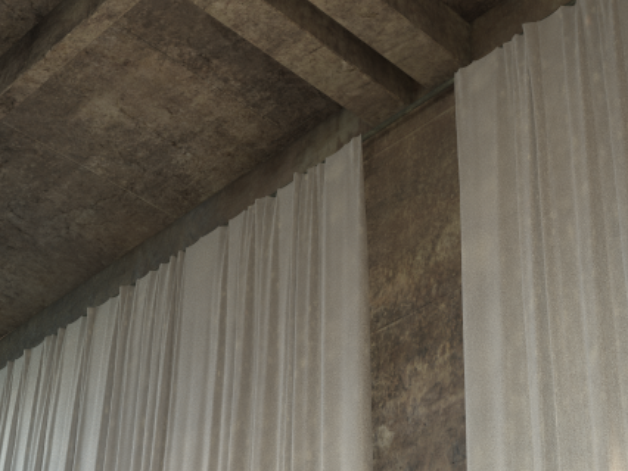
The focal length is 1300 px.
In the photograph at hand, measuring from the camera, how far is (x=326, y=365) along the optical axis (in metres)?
10.4

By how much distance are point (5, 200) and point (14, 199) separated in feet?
0.33

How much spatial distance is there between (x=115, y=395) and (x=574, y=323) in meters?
5.61

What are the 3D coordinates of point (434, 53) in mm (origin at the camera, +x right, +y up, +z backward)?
(1000, 1494, -10875)

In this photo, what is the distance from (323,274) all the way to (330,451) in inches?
68.2

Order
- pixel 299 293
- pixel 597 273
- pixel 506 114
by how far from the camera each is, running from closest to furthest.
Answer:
pixel 597 273
pixel 506 114
pixel 299 293

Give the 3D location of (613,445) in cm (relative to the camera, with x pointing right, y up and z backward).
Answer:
(186, -130, -785)

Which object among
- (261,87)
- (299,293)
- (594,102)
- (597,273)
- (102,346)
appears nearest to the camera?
(597,273)

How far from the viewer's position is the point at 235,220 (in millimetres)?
12500

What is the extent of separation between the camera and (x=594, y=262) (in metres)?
8.63

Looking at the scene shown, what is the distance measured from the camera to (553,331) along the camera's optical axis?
28.4 ft

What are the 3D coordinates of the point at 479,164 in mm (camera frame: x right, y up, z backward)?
(1290, 549, -10098)

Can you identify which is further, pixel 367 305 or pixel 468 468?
pixel 367 305

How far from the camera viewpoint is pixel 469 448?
28.8 feet

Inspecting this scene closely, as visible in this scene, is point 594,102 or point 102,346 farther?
point 102,346

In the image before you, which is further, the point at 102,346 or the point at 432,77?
the point at 102,346

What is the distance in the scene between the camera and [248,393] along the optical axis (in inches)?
438

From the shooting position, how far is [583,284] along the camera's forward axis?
8.63 meters

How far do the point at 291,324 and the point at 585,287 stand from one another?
3150 mm

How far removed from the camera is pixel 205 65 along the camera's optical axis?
1187 cm

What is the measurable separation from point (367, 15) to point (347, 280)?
2134mm

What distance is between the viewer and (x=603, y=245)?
876 centimetres

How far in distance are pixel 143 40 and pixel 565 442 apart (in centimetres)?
556
